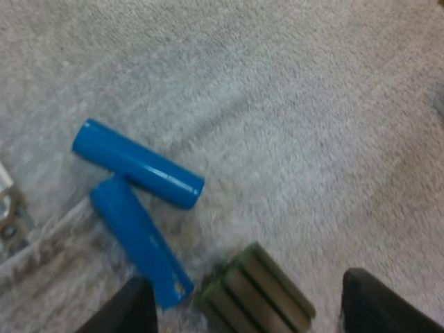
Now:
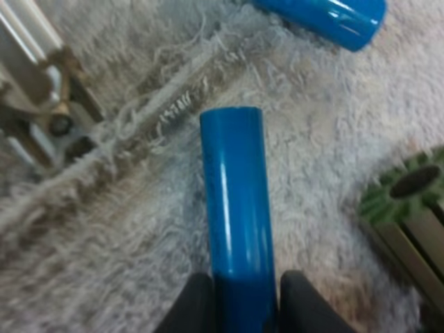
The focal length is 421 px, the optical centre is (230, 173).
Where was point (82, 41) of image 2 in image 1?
[27, 181]
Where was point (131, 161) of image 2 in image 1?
[51, 253]
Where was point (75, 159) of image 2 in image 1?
[15, 252]
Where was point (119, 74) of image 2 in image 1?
[49, 200]
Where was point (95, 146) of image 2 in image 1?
[28, 244]
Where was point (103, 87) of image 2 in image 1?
[37, 208]
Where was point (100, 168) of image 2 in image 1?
[29, 258]
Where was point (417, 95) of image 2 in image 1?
[254, 208]
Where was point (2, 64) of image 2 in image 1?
out of view
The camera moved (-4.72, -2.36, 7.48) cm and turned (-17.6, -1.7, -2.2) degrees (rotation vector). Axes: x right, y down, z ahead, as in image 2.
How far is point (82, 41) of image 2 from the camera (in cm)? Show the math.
In image 1: (27, 181)
Lens distortion: small
With the camera's turn undone = (27, 181) rotated by (17.6, 1.7, 2.2) degrees = (36, 41)
Disparity in x = 36 − 82 = -46 px
Pixels from centre = 36 − 230 = -194 px
Depth = (focal length × move right − pixels from centre × move ahead) ÷ disparity = (421 × (-4.72) − (-194) × 7.48) ÷ (-46) = (-1987.12 − (-1451.12)) ÷ (-46) = -536 ÷ (-46) = 11.7 cm
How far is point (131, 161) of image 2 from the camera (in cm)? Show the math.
In image 1: (51, 253)
Lens distortion: small
With the camera's turn undone = (51, 253) rotated by (17.6, 1.7, 2.2) degrees = (67, 116)
Disparity in x = 67 − 131 = -64 px
Pixels from centre = 67 − 230 = -163 px
Depth = (focal length × move right − pixels from centre × move ahead) ÷ disparity = (421 × (-4.72) − (-163) × 7.48) ÷ (-64) = (-1987.12 − (-1219.24)) ÷ (-64) = -767.88 ÷ (-64) = 12.0 cm
